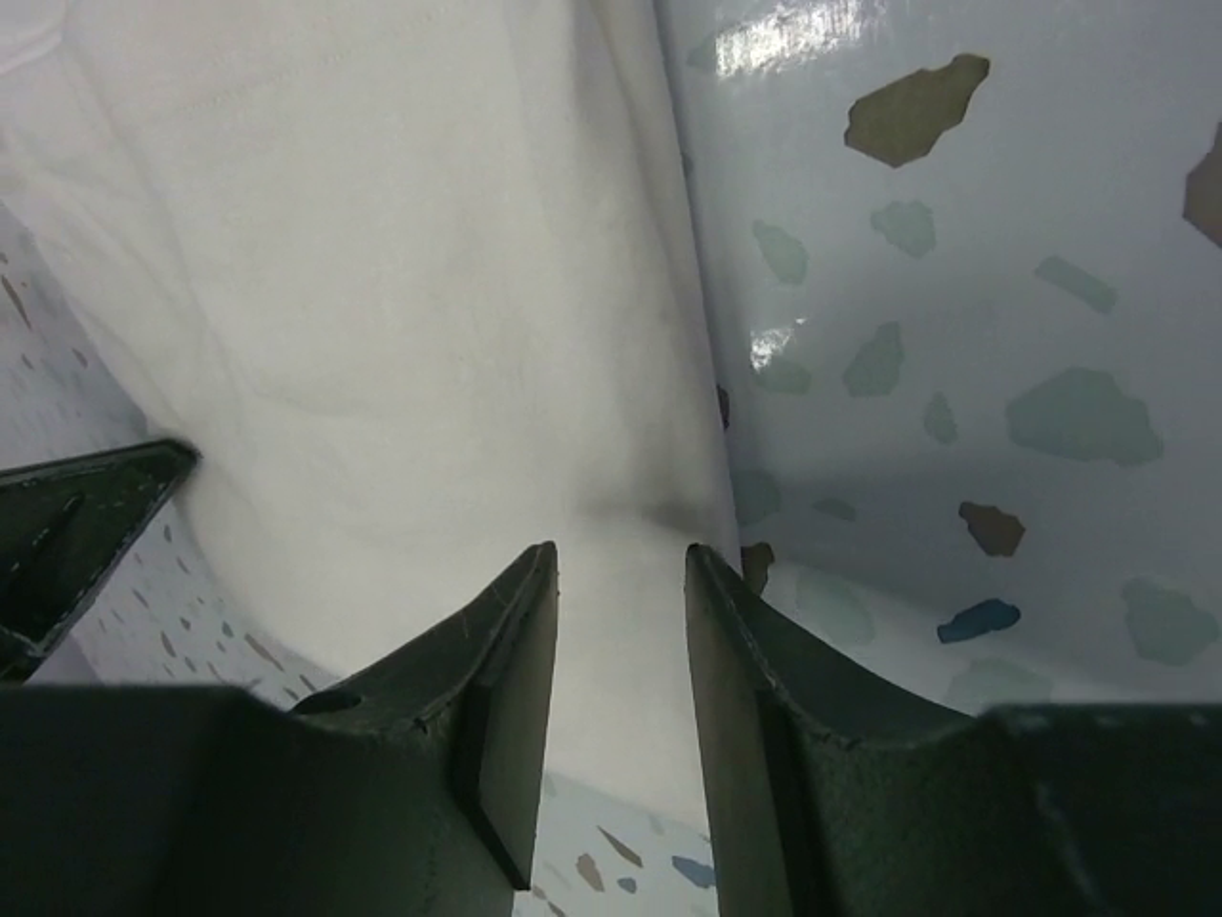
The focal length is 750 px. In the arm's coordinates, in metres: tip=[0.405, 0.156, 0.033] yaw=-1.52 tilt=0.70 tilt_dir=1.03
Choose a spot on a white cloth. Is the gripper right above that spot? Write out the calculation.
White cloth: pixel (371, 239)
Going straight down, the gripper lands at: (655, 531)
Offset right in the picture ~ -0.066 m
Offset up in the picture ~ 0.054 m
Picture right, in the arm's axes = (cos(yaw), sin(yaw)) = (cos(-1.52), sin(-1.52)) = (0.051, -0.999)
Picture up, in the arm's axes = (-sin(yaw), cos(yaw)) = (0.999, 0.051)
Move = offset right * picture right + offset up * picture up = -0.066 * (0.051, -0.999) + 0.054 * (0.999, 0.051) = (0.051, 0.069) m
Target = tip + move = (0.405, 0.156) + (0.051, 0.069) = (0.456, 0.225) m
Distance to move = sqrt(0.051**2 + 0.069**2) = 0.086 m
Lined up (within 0.02 m)? 0.086 >= 0.02, so no
